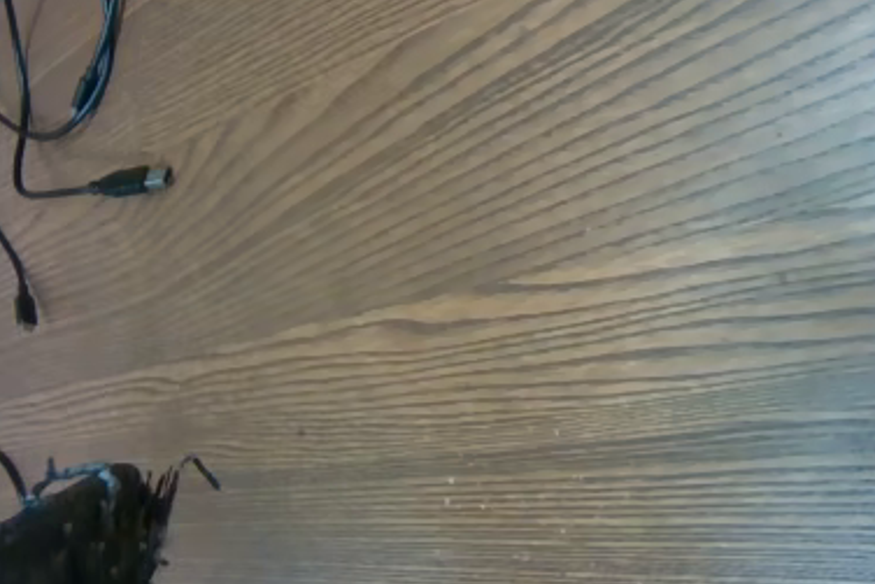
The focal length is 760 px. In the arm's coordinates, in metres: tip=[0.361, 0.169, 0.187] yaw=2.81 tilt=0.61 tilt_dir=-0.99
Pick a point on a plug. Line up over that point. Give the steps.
Plug: at (145, 177)
Going straight down, the gripper lands at: (815, 296)
Offset right in the picture ≈ -0.376 m
Offset up in the picture ≈ 0.041 m
Picture right, in the arm's axes = (cos(yaw), sin(yaw)) = (cos(2.81), sin(2.81)) = (-0.946, 0.326)
Picture up, in the arm's axes = (-sin(yaw), cos(yaw)) = (-0.326, -0.946)
Move = offset right × picture right + offset up × picture up = -0.376 × (-0.946, 0.326) + 0.041 × (-0.326, -0.946) = (0.342, -0.161) m
New position = tip + move = (0.361, 0.169) + (0.342, -0.161) = (0.703, 0.008) m
Length of the move = √(0.342² + (-0.161)²) = 0.378 m
Lined up before the move (within 0.02 m)? 0.378 ≥ 0.02, so no
